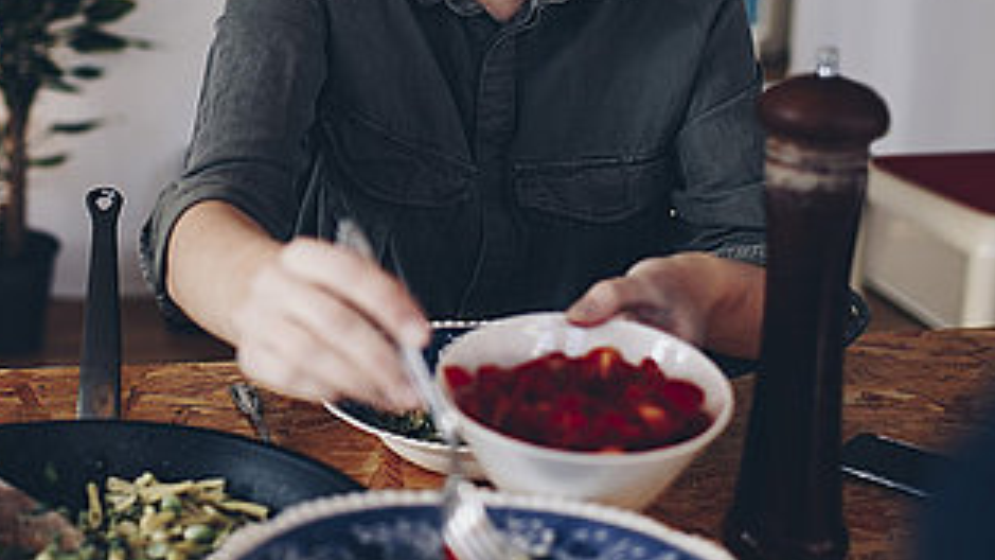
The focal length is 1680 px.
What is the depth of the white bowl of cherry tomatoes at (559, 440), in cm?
113.1
